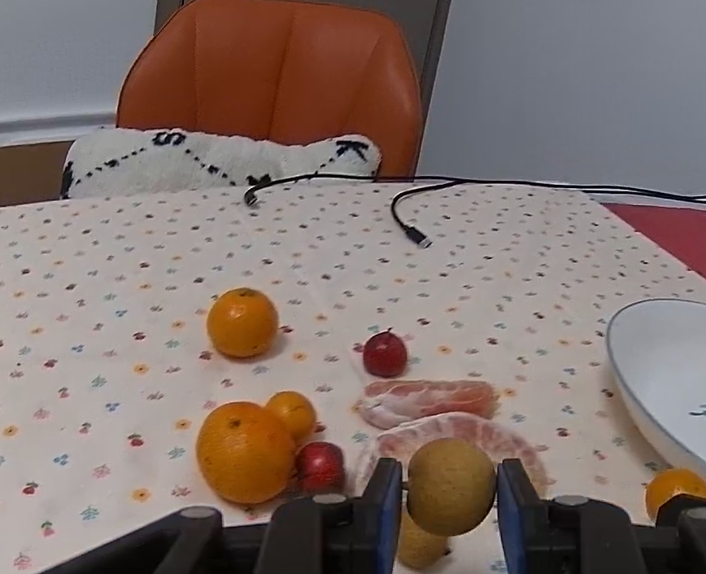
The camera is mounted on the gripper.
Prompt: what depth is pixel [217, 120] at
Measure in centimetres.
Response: Its depth is about 94.4 cm.

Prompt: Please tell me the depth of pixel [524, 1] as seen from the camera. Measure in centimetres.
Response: Roughly 145.1 cm.

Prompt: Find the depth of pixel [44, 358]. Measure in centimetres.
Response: Somewhere near 30.5 cm.

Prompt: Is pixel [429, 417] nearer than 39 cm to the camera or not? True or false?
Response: True.

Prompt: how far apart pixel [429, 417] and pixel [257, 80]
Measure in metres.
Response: Approximately 0.793 m.

